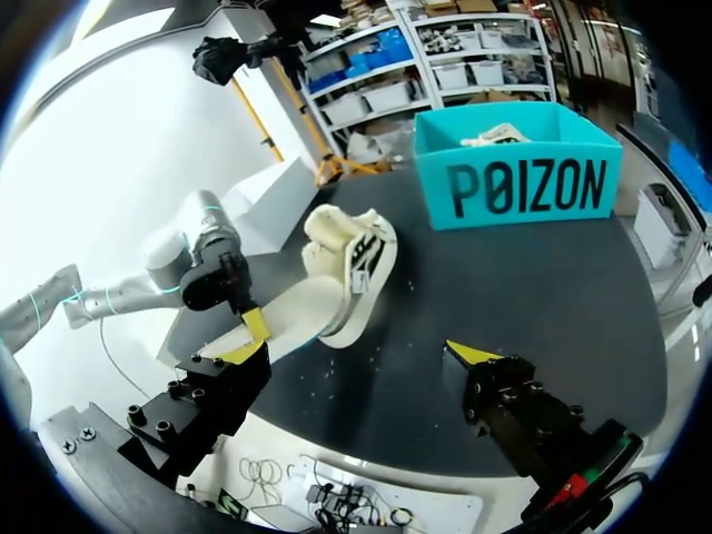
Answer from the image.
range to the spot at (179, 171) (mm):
1290
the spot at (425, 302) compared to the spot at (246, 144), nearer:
spot at (425, 302)
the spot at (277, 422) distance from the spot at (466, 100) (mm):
2514
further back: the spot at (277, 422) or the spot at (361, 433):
spot at (277, 422)
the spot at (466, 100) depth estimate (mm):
1642
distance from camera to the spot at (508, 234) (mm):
347
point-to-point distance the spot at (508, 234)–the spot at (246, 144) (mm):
2211
